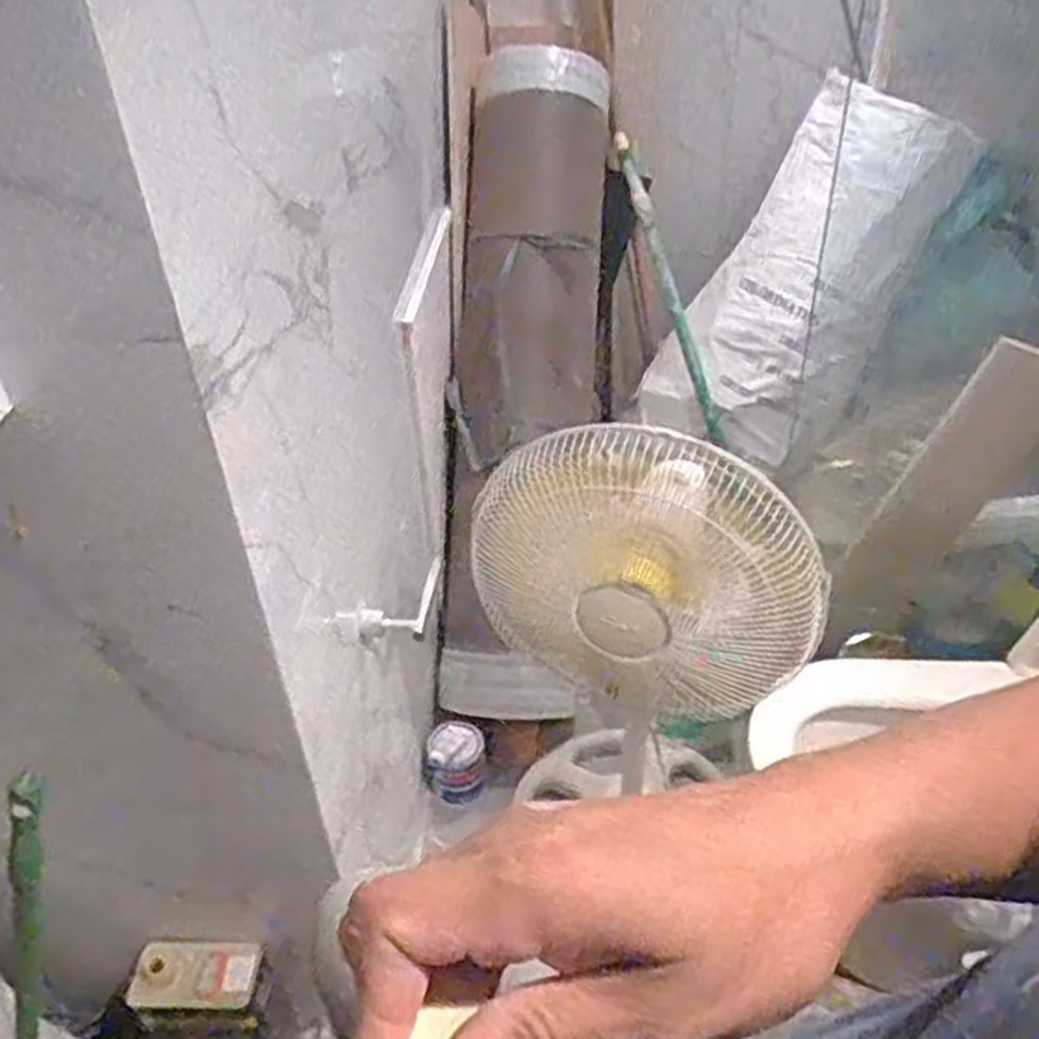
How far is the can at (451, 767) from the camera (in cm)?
171.4
